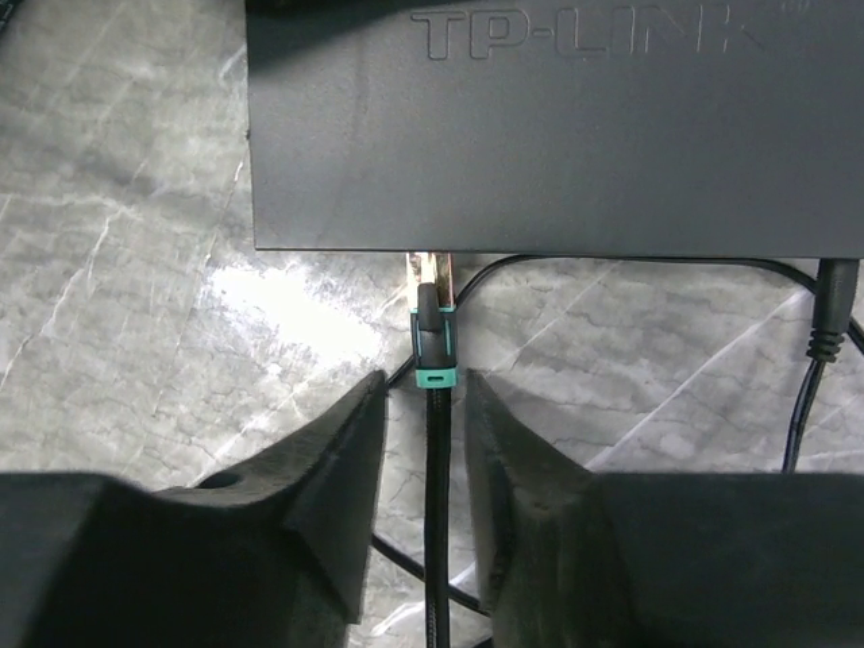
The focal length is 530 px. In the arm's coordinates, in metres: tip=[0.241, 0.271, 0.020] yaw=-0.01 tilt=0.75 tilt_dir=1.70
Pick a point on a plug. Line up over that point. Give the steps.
Plug: pixel (434, 338)
Where the gripper would land: (423, 387)
Error right in the picture ~ 0.004 m
Error up in the picture ~ 0.014 m
Picture right, in the arm's axes = (cos(yaw), sin(yaw)) = (cos(-0.01), sin(-0.01)) = (1.000, -0.010)
Picture up, in the arm's axes = (-sin(yaw), cos(yaw)) = (0.010, 1.000)
Move = error right * picture right + error up * picture up = 0.004 * (1.000, -0.010) + 0.014 * (0.010, 1.000) = (0.004, 0.014) m
New position = tip + move = (0.241, 0.271) + (0.004, 0.014) = (0.245, 0.285) m
Distance to move = sqrt(0.004**2 + 0.014**2) = 0.015 m
Lined up to begin with (within 0.02 m)? 0.015 < 0.02, so yes
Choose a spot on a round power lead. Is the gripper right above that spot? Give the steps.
Round power lead: pixel (824, 317)
Where the gripper would land: (423, 387)
Error right in the picture ~ 0.105 m
Error up in the picture ~ 0.021 m
Picture right, in the arm's axes = (cos(yaw), sin(yaw)) = (cos(-0.01), sin(-0.01)) = (1.000, -0.010)
Picture up, in the arm's axes = (-sin(yaw), cos(yaw)) = (0.010, 1.000)
Move = error right * picture right + error up * picture up = 0.105 * (1.000, -0.010) + 0.021 * (0.010, 1.000) = (0.105, 0.020) m
New position = tip + move = (0.241, 0.271) + (0.105, 0.020) = (0.346, 0.291) m
Distance to move = sqrt(0.105**2 + 0.020**2) = 0.107 m
Lined up (within 0.02 m)? 0.107 >= 0.02, so no
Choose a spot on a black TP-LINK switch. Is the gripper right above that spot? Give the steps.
Black TP-LINK switch: pixel (554, 122)
Where the gripper would land: (423, 387)
Error right in the picture ~ 0.033 m
Error up in the picture ~ 0.067 m
Picture right, in the arm's axes = (cos(yaw), sin(yaw)) = (cos(-0.01), sin(-0.01)) = (1.000, -0.010)
Picture up, in the arm's axes = (-sin(yaw), cos(yaw)) = (0.010, 1.000)
Move = error right * picture right + error up * picture up = 0.033 * (1.000, -0.010) + 0.067 * (0.010, 1.000) = (0.034, 0.067) m
New position = tip + move = (0.241, 0.271) + (0.034, 0.067) = (0.275, 0.338) m
Distance to move = sqrt(0.034**2 + 0.067**2) = 0.075 m
Lined up (within 0.02 m)? 0.075 >= 0.02, so no
